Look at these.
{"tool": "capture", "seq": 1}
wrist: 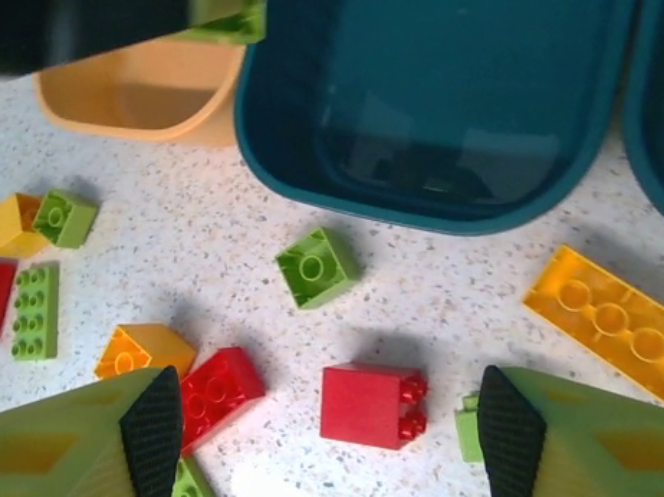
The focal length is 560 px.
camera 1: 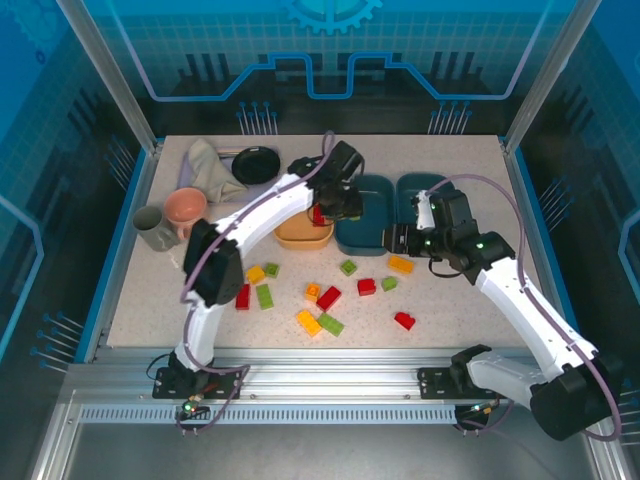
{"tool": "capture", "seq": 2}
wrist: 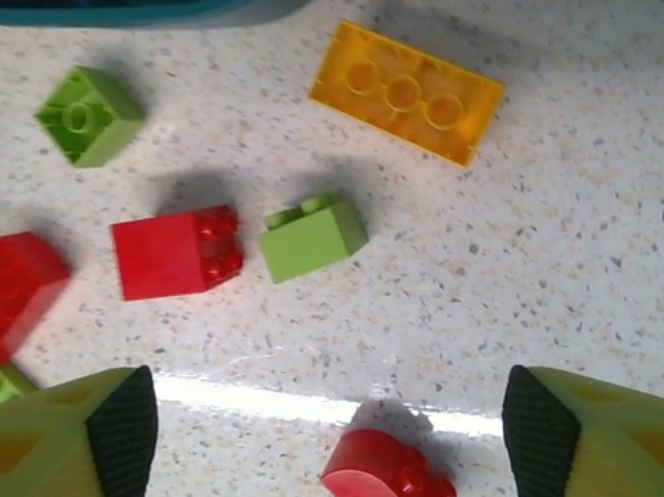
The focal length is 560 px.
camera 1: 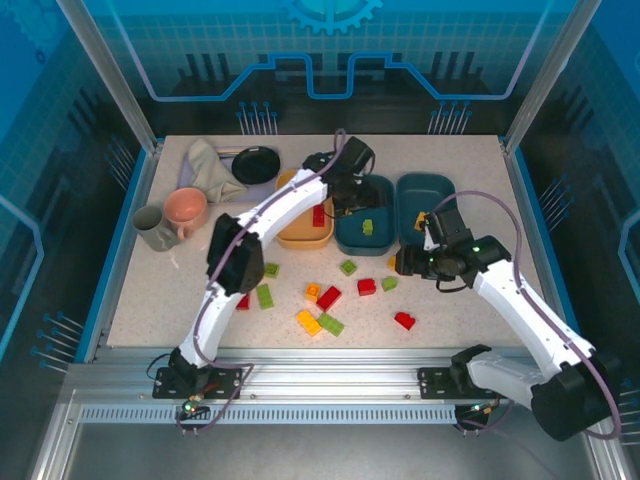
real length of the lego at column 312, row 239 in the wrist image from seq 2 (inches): 1.6
